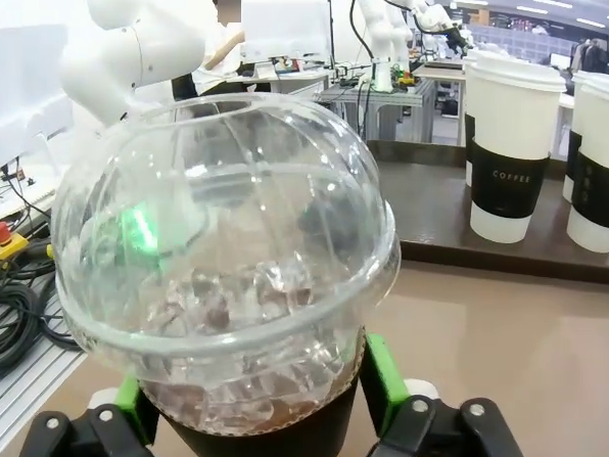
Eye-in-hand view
Work out how far pixel (544, 443) is from the camera's viewpoint. Answer: Roughly 15.2 cm.
Find the depth of pixel (421, 227). Answer: Roughly 36.3 cm.
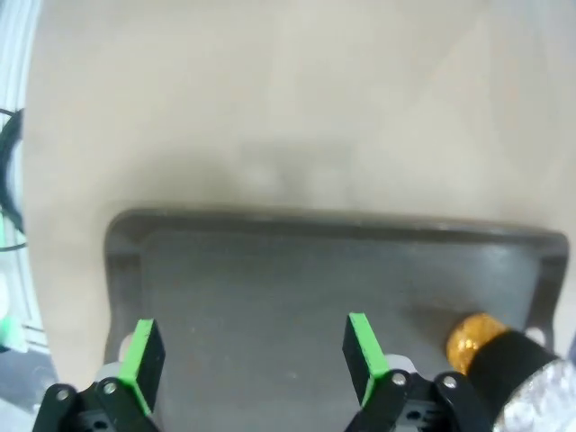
Work out how far pixel (404, 40) is from the camera's viewpoint. Answer: Roughly 20.4 cm.
Find the depth of pixel (54, 158). Answer: Roughly 20.9 cm.
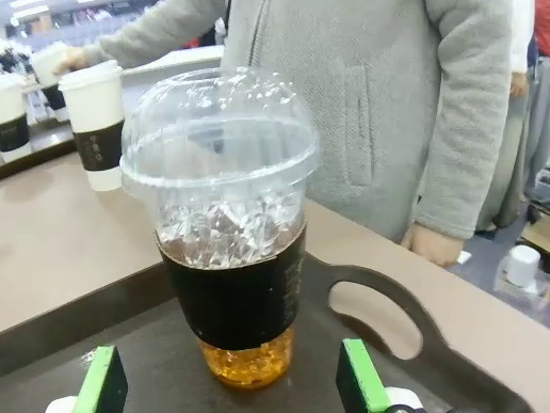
Work out how far pixel (420, 105) is from the camera's viewpoint. Answer: Roughly 42.9 cm.
Find the depth of pixel (12, 76). Answer: Roughly 59.2 cm.
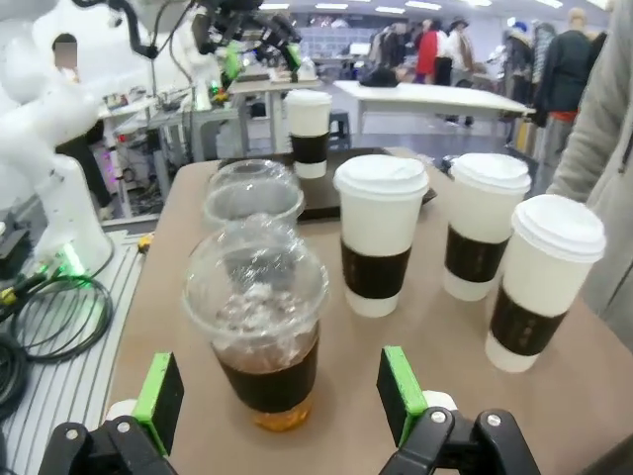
Work out how far pixel (463, 112) is from the camera's viewpoint. Answer: Roughly 177.3 cm.
Find the depth of pixel (287, 200). Answer: Roughly 30.6 cm.
